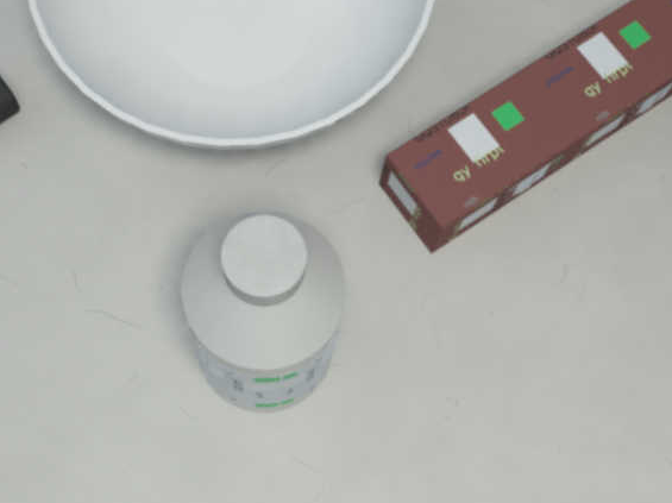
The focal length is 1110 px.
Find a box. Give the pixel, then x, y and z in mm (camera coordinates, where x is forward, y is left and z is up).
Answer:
[563, 105], at (522, -106, 68)

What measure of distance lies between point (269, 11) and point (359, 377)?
0.637 feet

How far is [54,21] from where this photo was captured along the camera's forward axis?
1.683 feet

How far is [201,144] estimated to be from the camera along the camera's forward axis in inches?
19.07

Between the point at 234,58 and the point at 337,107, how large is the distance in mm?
69

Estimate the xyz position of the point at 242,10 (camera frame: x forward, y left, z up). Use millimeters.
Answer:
(566, 48, 124)

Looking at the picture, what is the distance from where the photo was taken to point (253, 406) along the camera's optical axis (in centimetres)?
49.1

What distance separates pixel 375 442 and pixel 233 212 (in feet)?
0.422

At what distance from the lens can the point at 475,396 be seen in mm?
515

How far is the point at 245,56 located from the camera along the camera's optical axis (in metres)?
0.558

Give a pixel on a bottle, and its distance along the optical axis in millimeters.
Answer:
(264, 309), 400 millimeters

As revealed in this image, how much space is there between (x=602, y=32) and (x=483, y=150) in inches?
3.40

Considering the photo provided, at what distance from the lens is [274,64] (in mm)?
558

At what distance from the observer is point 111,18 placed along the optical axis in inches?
21.66

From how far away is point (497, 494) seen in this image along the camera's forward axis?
502 mm

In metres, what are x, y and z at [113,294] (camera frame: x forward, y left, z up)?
(0.520, 0.105, -0.020)
